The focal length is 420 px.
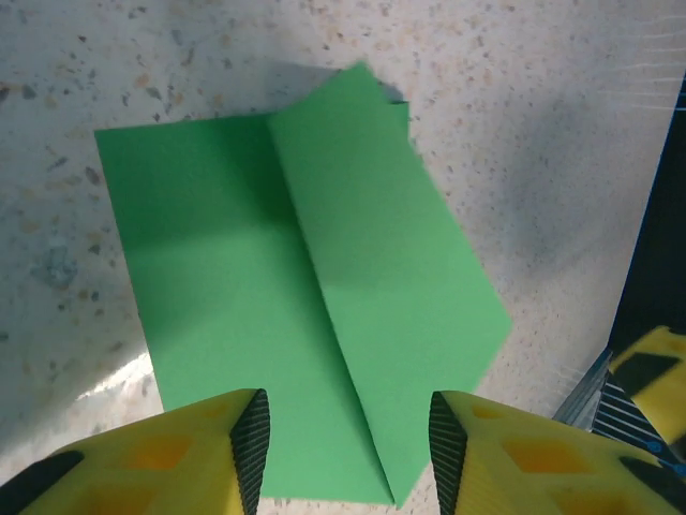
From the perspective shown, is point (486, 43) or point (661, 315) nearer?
point (486, 43)

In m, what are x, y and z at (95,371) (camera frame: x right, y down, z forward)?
(-0.056, 0.026, 0.093)

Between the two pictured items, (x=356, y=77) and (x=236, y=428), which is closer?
(x=236, y=428)

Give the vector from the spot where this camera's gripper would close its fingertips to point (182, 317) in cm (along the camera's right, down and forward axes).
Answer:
(-4.2, -1.9, 1.2)

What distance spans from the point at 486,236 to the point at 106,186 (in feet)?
0.60

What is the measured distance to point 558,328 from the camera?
381 mm

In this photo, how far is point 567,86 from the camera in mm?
245

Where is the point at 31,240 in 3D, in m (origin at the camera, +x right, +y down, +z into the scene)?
(-0.059, -0.003, 0.078)

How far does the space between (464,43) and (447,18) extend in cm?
1.5

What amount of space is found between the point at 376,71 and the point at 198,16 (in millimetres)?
59

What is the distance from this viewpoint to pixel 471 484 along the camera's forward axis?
6.6 centimetres

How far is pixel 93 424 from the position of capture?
3.78 inches

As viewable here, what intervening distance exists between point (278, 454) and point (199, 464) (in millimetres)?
93

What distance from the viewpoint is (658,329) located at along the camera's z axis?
202 mm

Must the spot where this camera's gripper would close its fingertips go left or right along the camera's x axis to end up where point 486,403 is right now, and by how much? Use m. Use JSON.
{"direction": "right", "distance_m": 0.026}

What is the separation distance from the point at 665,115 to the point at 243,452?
59.4cm

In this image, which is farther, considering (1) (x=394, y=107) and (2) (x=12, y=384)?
(1) (x=394, y=107)

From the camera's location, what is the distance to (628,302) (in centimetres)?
64.2

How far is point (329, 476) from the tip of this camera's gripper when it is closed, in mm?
96

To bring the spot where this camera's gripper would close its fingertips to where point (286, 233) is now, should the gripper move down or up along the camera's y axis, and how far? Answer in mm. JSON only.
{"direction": "up", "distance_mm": 41}

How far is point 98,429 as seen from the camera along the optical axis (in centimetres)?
9.7

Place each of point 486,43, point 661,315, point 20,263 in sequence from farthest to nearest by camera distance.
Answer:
point 661,315 > point 486,43 > point 20,263

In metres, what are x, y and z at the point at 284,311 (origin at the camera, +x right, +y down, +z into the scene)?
(-0.018, 0.017, 0.129)

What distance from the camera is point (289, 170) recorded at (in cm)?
11.5

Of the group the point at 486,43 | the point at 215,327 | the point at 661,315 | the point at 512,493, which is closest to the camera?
the point at 512,493

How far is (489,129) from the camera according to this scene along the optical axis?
19.1 centimetres
